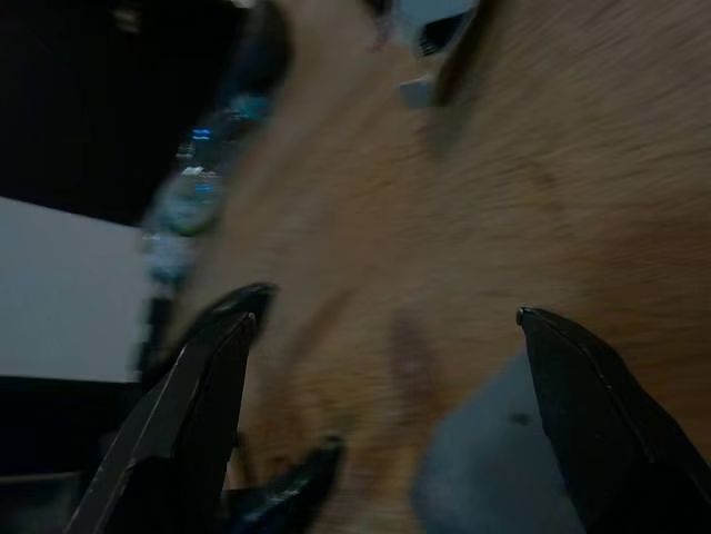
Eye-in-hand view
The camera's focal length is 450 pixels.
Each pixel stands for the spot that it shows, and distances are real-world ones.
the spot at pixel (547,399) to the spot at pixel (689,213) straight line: 0.051 metres
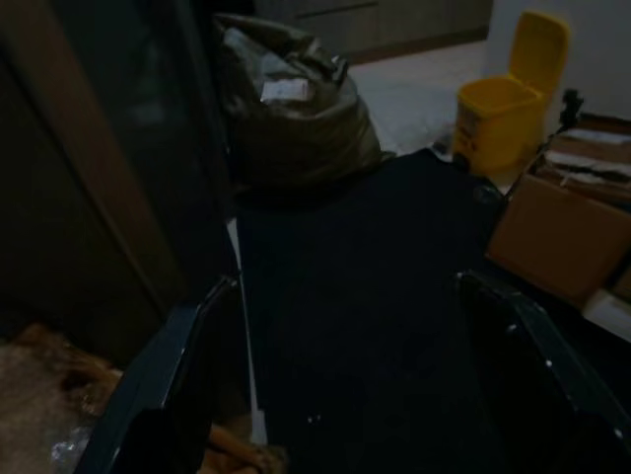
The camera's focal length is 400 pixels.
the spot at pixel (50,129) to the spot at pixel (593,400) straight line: 0.448 metres
